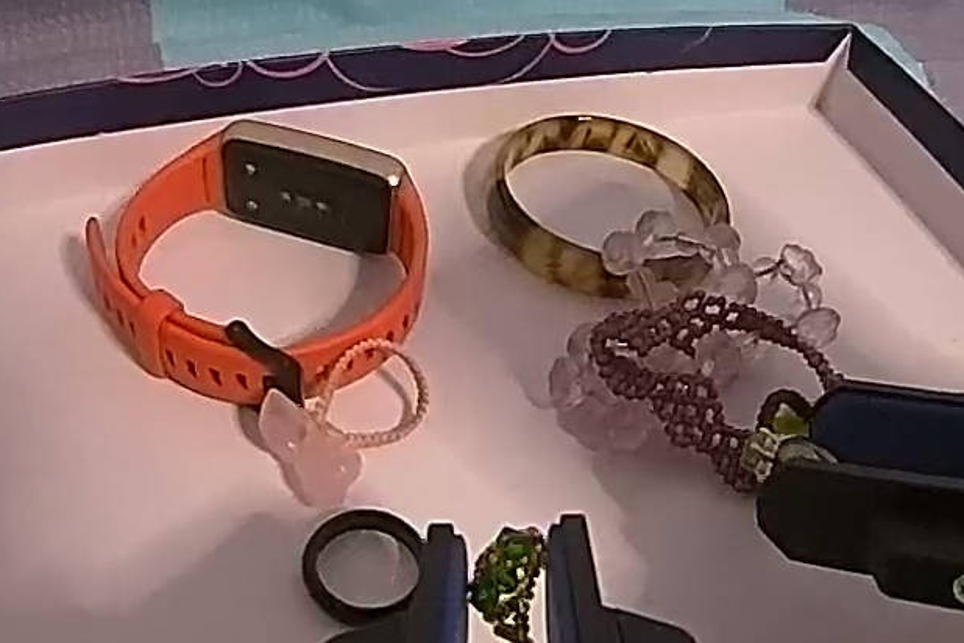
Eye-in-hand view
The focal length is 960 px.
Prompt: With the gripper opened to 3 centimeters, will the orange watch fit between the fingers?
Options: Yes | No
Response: No

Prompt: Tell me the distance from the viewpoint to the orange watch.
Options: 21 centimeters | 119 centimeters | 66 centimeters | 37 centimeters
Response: 21 centimeters

